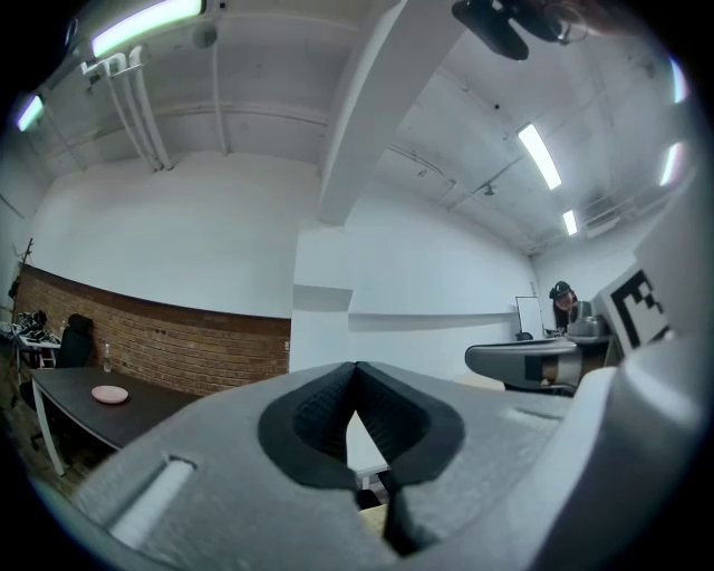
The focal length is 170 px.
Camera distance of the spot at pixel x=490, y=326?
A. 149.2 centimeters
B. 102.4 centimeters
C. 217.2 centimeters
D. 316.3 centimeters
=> C.
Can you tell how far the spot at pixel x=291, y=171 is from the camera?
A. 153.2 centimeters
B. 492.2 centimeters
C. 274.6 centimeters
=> A.
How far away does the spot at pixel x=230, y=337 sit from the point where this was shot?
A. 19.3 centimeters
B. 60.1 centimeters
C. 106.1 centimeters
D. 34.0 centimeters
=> C.
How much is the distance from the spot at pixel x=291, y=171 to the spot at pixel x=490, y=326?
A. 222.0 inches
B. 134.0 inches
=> B.
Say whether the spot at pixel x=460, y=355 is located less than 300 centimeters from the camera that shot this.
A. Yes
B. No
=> A.
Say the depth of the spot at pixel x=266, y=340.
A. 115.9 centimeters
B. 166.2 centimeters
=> A.
